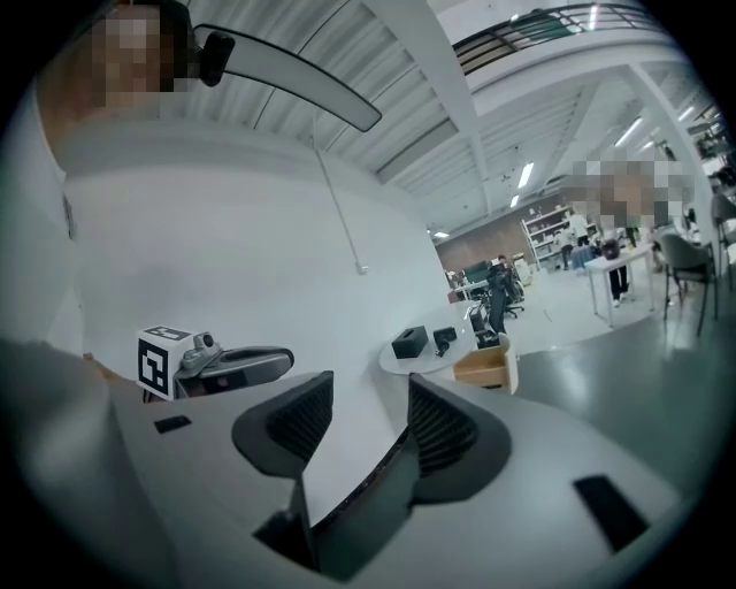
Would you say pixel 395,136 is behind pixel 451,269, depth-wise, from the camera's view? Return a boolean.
False
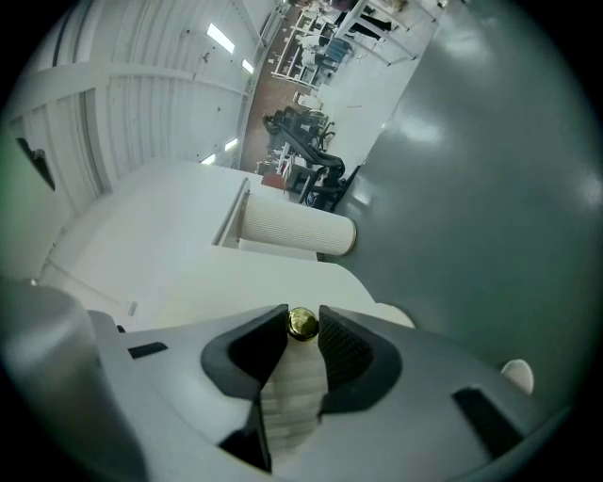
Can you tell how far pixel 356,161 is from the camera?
That's 1.34 m.
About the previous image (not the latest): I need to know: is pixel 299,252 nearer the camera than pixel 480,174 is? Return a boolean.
True
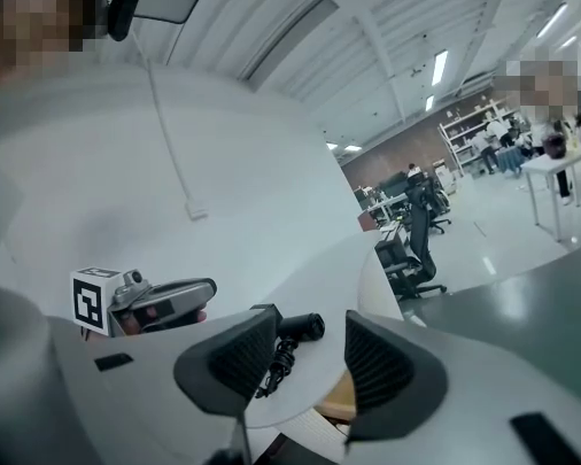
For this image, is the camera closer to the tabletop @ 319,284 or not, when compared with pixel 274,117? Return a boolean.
True
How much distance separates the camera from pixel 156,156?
Maybe 0.74 m.
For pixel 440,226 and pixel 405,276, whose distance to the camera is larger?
I'd go with pixel 440,226.
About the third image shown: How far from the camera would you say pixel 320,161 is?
It's roughly 1.88 m from the lens.
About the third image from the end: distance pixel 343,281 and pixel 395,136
I get 1.67 m.
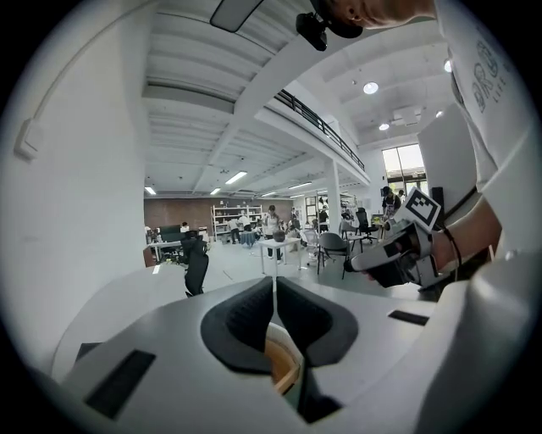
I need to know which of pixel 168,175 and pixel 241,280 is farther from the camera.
Pixel 168,175, I'd say.
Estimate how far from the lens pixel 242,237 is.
It's about 5.02 m away.
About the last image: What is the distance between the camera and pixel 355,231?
Pixel 355,231 sits about 2.74 m away.
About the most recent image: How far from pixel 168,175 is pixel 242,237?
Estimated: 3.49 m.
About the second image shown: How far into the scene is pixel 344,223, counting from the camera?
Roughly 0.90 m.
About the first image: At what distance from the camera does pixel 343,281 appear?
1.09 m, roughly.
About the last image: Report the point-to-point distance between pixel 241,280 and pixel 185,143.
They're about 3.02 m apart.
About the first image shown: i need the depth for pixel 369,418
Depth: 0.91 m.
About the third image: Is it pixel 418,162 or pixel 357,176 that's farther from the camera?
Pixel 357,176 is further away.
